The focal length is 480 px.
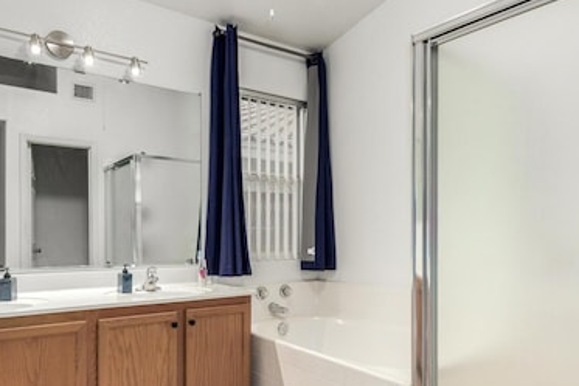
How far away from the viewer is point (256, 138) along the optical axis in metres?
3.43

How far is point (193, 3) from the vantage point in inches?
120

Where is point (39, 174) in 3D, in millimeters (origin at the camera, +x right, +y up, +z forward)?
(-1338, 94, 2514)

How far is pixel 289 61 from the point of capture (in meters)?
3.66

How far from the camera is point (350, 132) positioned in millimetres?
3496

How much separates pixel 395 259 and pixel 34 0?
256cm

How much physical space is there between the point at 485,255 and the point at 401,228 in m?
1.35

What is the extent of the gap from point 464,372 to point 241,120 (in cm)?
220

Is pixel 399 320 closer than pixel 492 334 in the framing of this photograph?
No

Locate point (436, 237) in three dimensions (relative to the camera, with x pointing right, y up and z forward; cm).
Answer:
(57, -18, 185)

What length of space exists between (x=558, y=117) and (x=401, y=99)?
1567 mm

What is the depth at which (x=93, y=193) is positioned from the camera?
106 inches

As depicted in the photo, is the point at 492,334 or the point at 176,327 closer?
the point at 492,334

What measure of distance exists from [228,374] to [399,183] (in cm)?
158

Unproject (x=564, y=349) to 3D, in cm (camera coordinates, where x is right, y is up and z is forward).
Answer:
(86, -50, 149)

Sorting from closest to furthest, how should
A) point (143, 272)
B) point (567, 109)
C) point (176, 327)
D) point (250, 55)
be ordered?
point (567, 109) < point (176, 327) < point (143, 272) < point (250, 55)

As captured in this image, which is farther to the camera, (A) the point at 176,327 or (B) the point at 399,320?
(B) the point at 399,320

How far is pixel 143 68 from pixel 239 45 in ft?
2.39

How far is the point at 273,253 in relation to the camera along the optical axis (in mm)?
3425

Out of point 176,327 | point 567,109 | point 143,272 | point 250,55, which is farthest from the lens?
point 250,55

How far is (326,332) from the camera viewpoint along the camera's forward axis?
3.32 m

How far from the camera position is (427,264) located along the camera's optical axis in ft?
6.08

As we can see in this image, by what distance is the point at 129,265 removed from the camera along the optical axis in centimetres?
279
